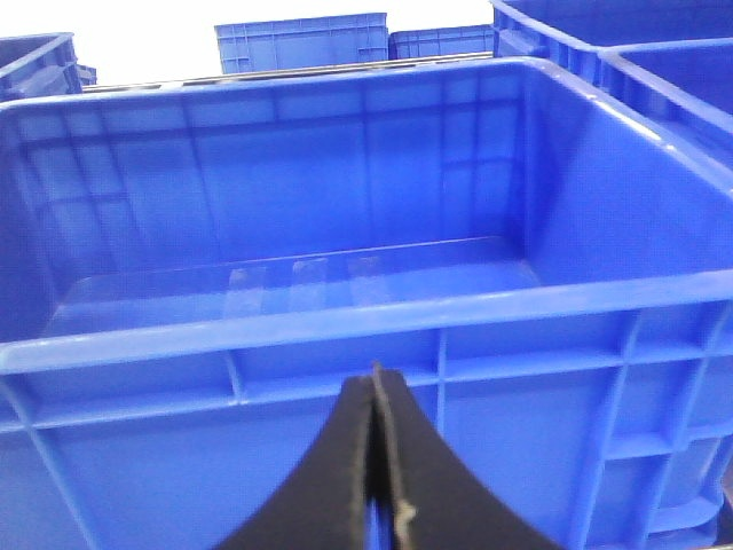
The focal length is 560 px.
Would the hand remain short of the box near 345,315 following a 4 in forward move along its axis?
No.

